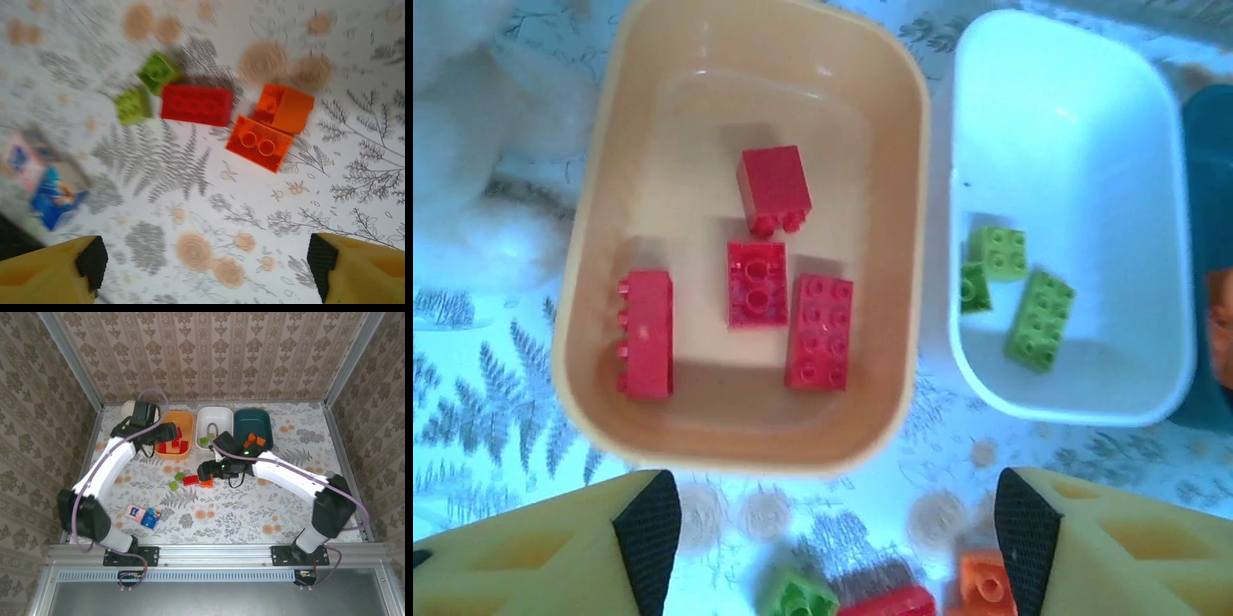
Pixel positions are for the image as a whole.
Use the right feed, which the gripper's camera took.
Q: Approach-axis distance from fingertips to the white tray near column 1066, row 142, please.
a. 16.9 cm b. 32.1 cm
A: b
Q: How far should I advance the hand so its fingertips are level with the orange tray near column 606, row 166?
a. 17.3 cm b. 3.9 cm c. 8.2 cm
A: a
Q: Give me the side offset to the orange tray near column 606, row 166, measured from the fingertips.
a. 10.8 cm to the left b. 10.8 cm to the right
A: a
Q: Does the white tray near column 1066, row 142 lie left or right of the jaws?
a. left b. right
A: b
